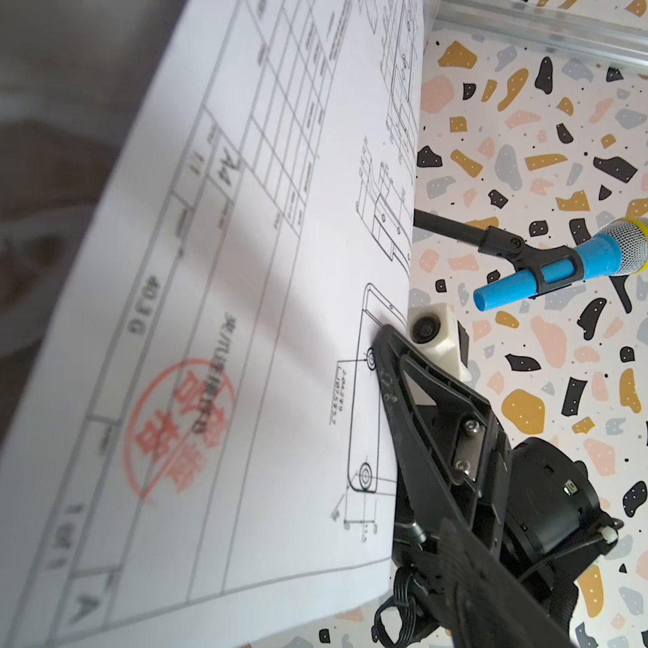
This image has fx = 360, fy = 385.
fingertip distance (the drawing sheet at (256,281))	6.5 cm
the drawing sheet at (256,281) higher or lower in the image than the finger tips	higher
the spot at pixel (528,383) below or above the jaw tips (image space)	above
